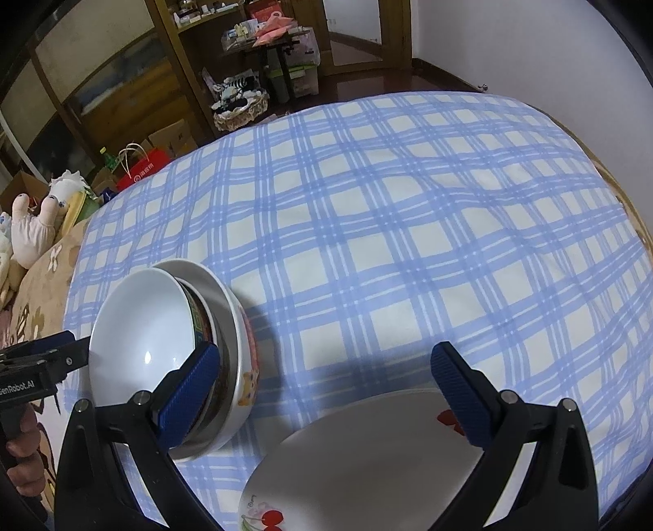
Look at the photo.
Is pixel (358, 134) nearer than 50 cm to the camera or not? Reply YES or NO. YES
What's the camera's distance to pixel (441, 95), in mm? ~287 mm
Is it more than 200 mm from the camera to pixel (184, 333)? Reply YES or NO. NO
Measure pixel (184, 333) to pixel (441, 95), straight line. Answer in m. ~0.440 m
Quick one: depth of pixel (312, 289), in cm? ~18.1 cm
